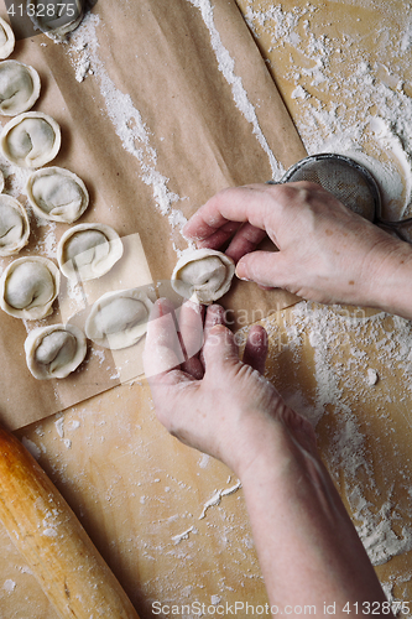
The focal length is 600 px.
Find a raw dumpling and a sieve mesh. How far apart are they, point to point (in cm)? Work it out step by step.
Raw dumpling: at (119, 318), depth ≈ 38.9 cm
Sieve mesh: at (340, 181), depth ≈ 40.0 cm
Gap in the image plane ≈ 17.4 cm
Depth gap = 40.0 - 38.9 = 1.1 cm
Distance = √(gap in the image plane² + depth gap²) = √(17.4² + 1.1²) = 17.4 cm
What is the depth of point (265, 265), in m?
0.365
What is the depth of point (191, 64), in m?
0.404
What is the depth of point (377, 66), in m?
0.409
